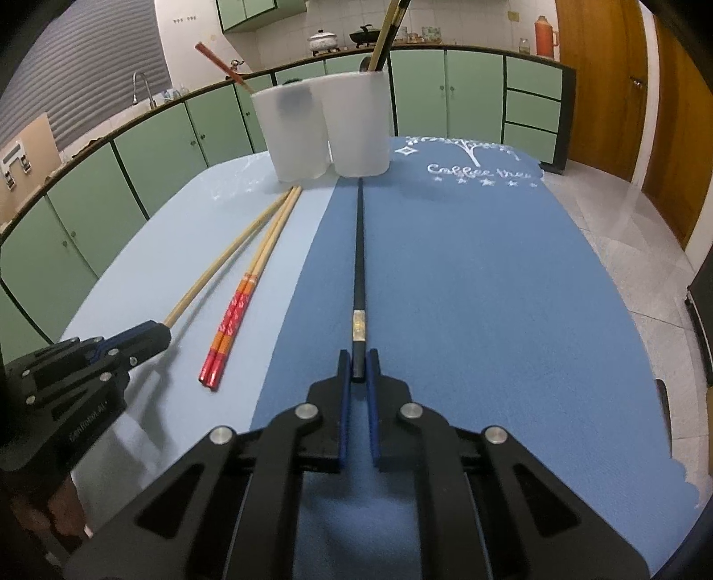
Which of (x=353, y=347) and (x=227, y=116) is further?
(x=227, y=116)

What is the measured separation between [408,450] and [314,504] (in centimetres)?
6.5

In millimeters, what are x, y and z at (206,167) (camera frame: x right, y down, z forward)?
(-922, -757, 1361)

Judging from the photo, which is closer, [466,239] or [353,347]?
[353,347]

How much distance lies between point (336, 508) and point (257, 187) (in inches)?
13.70

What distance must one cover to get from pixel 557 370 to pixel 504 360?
0.034 meters

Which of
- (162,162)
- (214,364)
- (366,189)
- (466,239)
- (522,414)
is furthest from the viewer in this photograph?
(162,162)

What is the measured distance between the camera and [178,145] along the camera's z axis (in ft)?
3.700

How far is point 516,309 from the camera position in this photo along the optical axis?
0.485ft

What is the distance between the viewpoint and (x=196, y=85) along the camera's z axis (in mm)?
1448

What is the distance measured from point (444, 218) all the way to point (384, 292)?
0.097 meters

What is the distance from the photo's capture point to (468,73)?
1.161 meters

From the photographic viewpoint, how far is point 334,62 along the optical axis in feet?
4.577

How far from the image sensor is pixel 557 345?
0.413 feet

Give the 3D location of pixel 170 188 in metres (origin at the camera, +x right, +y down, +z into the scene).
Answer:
(-1.055, -0.583, 1.196)

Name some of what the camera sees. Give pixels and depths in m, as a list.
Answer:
- dark blue mat (490,267): 0.174 m
- black chopstick (359,250): 0.195 m

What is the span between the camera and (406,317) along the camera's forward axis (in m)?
0.156

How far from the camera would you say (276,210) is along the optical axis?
0.878ft
